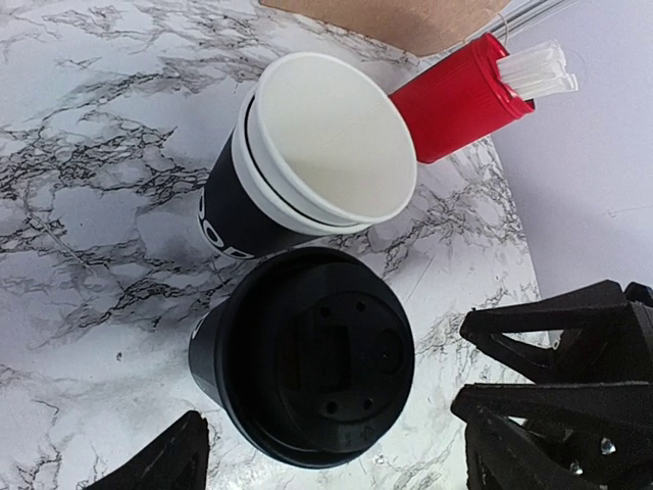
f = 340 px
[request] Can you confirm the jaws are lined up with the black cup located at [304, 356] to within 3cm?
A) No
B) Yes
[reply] B) Yes
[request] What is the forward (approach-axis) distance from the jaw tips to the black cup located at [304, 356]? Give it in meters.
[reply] 0.024m
